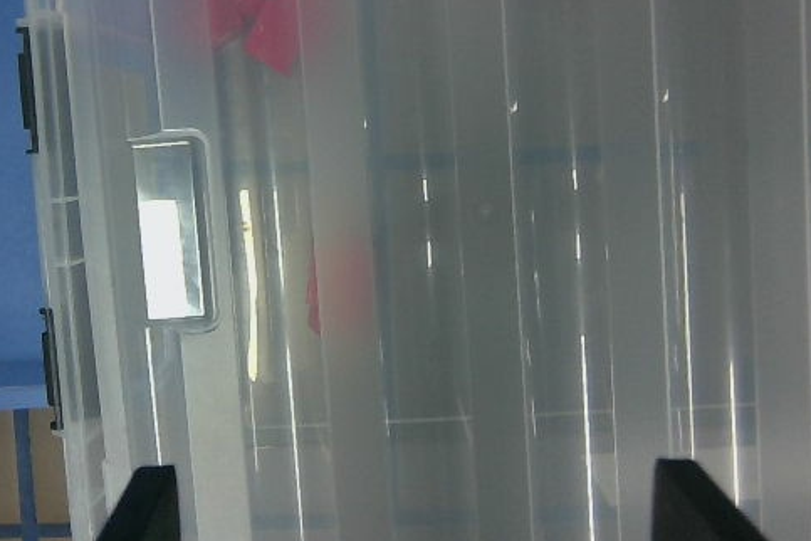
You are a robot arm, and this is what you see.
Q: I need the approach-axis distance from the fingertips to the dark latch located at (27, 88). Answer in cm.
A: 14.8 centimeters or so.
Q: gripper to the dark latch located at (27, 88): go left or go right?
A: Left, that's it.
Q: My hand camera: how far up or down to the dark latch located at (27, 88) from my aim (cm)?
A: Jog 8.4 centimeters up.
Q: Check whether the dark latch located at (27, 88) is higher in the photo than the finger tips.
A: Yes.
